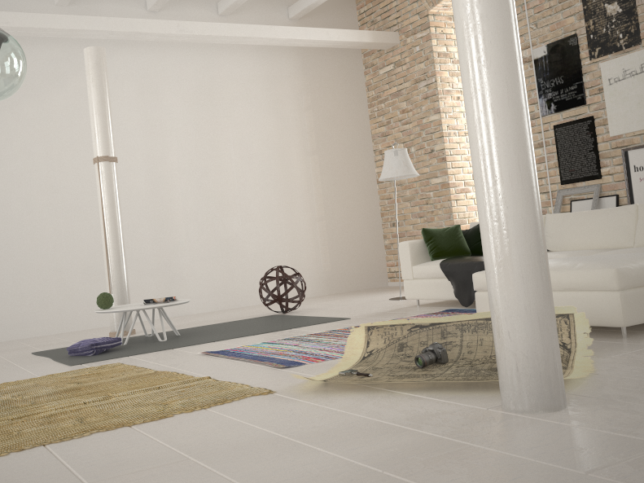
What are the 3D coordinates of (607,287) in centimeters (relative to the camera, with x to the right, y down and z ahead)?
(163, 26, 441)

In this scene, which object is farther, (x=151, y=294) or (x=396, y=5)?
(x=396, y=5)

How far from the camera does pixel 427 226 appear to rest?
10451 mm

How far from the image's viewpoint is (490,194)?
2918 millimetres

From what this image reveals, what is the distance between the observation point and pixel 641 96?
7.58 meters

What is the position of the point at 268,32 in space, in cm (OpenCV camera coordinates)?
(-70, -273, 938)

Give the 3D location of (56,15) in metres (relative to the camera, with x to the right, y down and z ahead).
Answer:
(-3.00, -2.56, 7.89)

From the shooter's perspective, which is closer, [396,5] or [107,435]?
[107,435]

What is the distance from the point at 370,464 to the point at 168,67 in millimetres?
8093

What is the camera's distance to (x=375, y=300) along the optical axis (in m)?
8.78

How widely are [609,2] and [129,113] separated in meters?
5.69

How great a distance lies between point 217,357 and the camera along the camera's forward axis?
17.2 feet

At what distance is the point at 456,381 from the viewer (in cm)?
336

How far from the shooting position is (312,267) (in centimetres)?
1058

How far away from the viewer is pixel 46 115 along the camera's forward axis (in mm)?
8636

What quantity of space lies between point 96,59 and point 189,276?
3.22m

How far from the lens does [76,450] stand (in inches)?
113

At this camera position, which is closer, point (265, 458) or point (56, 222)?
point (265, 458)

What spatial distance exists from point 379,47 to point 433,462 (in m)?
9.00

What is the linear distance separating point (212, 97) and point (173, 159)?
42.4 inches

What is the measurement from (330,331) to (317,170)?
4986mm

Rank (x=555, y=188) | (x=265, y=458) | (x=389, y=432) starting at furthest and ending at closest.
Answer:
(x=555, y=188)
(x=389, y=432)
(x=265, y=458)

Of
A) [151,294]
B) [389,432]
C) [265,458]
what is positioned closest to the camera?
[265,458]
